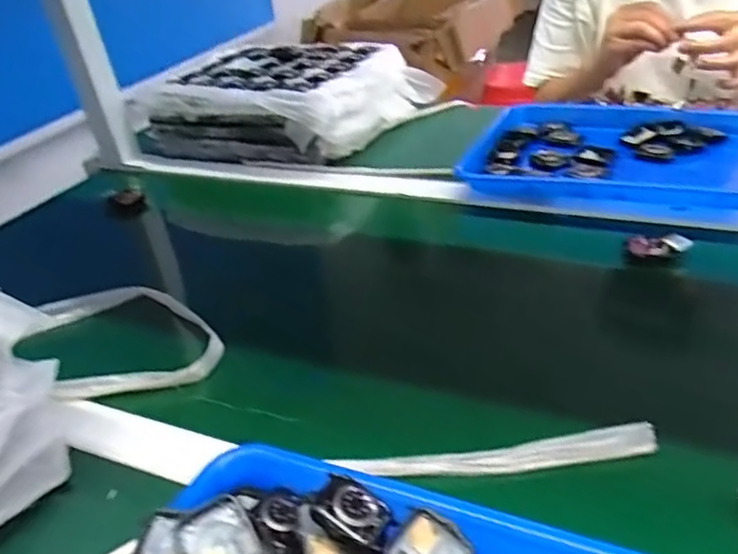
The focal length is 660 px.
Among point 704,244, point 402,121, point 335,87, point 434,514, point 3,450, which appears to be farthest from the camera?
point 402,121

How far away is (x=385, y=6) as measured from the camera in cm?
207.7

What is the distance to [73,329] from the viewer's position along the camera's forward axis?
0.639 metres

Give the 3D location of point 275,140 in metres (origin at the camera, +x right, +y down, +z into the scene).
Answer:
(-0.121, -0.178, 0.865)

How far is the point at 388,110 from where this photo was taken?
92.0 centimetres

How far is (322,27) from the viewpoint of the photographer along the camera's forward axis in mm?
1881

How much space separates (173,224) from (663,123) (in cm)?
70.0

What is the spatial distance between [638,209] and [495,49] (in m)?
1.543

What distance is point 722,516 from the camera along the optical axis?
1.196 ft

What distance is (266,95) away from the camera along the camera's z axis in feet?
2.661

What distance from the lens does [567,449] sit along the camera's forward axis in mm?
425

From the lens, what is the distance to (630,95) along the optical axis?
844mm

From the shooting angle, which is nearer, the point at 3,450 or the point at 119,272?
the point at 3,450

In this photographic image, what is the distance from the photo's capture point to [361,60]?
2.969 feet

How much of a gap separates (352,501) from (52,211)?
2.516 ft

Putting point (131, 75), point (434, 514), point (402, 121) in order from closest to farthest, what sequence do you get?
1. point (434, 514)
2. point (402, 121)
3. point (131, 75)

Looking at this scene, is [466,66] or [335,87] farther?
[466,66]

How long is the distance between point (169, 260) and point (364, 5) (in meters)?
1.330

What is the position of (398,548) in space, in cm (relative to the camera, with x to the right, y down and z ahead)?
(1.6, 14.9, 36.0)

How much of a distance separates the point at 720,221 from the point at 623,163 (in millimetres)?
123

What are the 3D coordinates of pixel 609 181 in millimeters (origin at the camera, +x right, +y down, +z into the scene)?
(256, -101, 686)

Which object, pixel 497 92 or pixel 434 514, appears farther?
pixel 497 92

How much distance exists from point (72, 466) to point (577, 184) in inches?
21.41
